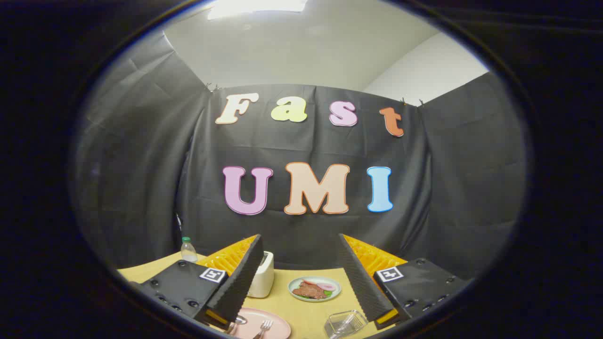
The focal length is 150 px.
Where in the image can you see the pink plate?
(278, 328)

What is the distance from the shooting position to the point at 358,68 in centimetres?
160.7

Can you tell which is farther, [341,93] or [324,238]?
[341,93]

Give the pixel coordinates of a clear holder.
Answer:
[345,324]

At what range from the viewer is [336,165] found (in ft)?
2.886

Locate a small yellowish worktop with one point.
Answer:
[306,310]

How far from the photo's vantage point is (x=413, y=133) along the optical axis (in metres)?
0.901

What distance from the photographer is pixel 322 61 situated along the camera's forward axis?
1.549m

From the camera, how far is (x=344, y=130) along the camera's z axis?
0.940 metres

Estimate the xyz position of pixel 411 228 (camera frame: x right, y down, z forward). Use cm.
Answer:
(66.9, 38.1, 75.0)

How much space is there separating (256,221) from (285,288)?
44.9 centimetres

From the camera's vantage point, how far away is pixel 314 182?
2.792 ft

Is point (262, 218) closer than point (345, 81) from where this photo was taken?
Yes

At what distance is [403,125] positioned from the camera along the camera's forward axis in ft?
3.092

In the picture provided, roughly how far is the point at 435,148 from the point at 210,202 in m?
1.549

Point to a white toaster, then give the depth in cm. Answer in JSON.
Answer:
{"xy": [262, 281], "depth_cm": 35.9}

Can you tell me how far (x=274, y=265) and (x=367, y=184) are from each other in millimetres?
765

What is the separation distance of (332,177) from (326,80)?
6.494 ft

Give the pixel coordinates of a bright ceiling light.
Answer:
[256,7]

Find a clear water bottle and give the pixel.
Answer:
[188, 250]

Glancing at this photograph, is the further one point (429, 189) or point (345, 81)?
point (345, 81)

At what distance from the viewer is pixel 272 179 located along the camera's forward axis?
850 millimetres

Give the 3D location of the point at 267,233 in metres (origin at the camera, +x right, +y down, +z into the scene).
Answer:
(-0.207, 0.368, 0.776)
